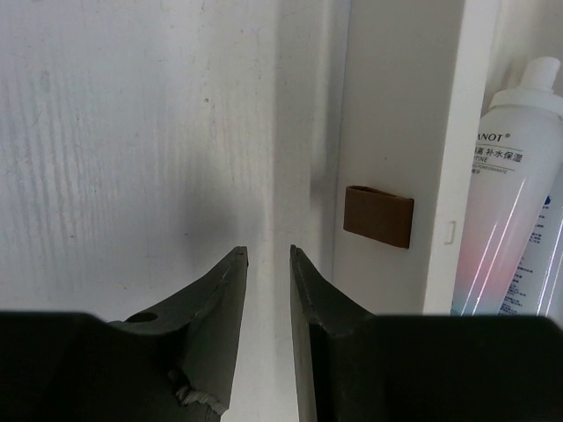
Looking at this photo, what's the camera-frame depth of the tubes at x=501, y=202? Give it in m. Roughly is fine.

Approx. 0.17 metres.

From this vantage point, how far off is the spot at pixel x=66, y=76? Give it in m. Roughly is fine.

Approx. 0.14 metres.

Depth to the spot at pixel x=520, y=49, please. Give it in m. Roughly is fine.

Approx. 0.20 metres.

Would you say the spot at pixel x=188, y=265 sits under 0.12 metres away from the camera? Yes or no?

No.

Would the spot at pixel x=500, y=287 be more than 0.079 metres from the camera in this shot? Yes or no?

Yes.

